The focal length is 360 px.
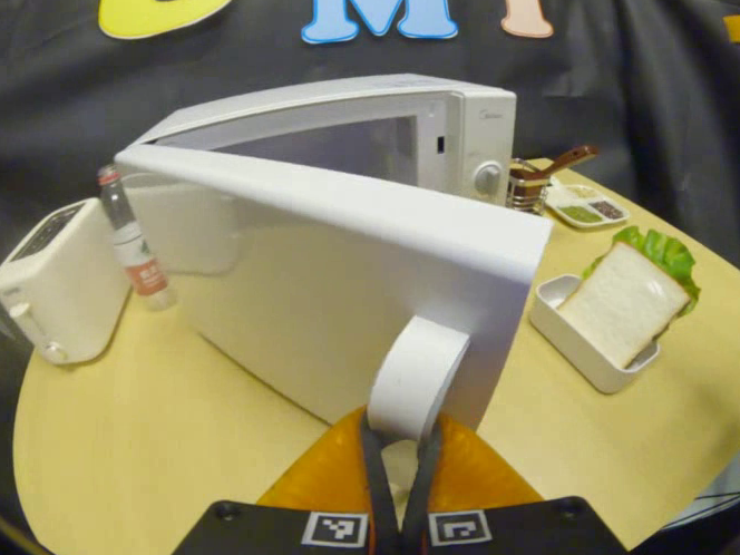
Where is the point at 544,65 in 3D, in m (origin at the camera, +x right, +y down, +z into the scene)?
(0.445, -0.628, 0.690)

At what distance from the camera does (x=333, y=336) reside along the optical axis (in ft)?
0.60

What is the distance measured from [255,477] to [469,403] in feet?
0.79

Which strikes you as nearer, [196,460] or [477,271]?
[477,271]

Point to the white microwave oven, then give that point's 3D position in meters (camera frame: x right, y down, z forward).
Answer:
[399, 130], at (0.034, -0.207, 0.410)

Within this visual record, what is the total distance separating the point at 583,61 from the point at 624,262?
826mm

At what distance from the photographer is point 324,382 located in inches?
9.18

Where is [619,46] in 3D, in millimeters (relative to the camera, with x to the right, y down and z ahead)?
(715, -766, 629)

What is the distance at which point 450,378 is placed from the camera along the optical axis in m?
0.12

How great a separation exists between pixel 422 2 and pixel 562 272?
27.93 inches

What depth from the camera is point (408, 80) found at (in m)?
0.40

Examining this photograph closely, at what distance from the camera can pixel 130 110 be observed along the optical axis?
474mm

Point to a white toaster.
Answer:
(59, 281)

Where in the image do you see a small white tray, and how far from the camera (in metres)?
[577,348], 0.321 metres

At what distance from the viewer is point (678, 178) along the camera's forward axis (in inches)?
26.52

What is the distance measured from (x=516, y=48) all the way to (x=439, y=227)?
89.8 centimetres

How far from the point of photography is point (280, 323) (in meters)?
0.21

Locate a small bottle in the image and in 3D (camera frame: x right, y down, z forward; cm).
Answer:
(129, 242), at (-32.8, -4.8, 40.3)

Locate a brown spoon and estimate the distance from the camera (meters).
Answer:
[533, 175], 0.498 meters

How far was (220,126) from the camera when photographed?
0.30 m

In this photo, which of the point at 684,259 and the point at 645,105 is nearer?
the point at 684,259

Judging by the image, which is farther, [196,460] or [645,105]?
[645,105]
